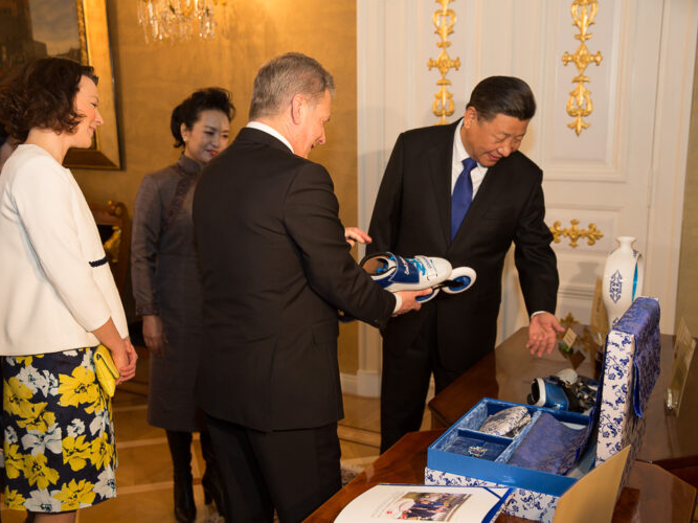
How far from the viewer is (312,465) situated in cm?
171

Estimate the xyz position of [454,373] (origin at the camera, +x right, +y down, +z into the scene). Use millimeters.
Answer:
(400, 426, 2433)

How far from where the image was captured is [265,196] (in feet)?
5.14

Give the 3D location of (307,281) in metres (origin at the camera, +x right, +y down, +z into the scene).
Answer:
(-0.11, 0.05, 1.66)

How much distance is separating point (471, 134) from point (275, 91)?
36.6 inches

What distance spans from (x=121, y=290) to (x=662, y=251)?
10.9ft

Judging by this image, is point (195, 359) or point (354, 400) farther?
point (354, 400)

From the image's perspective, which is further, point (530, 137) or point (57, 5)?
point (57, 5)

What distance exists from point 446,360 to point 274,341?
965 millimetres

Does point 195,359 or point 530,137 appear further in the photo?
point 530,137

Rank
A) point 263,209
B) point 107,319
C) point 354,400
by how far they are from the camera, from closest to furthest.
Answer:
point 263,209
point 107,319
point 354,400

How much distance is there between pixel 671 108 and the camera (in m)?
3.08

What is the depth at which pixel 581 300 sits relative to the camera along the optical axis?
345 centimetres

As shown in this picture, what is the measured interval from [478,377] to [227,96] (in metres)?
1.62

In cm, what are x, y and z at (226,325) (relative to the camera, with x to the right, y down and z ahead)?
(-32, 17, 167)

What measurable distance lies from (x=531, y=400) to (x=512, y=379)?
337mm

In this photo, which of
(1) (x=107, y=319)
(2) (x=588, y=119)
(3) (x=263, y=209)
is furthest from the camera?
(2) (x=588, y=119)

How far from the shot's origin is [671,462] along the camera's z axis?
5.17ft

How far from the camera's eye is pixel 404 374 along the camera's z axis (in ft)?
8.04

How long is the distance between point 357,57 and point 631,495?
3046 mm

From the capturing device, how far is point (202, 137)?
106 inches

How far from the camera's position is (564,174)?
3382 mm

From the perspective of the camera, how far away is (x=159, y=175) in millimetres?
2691
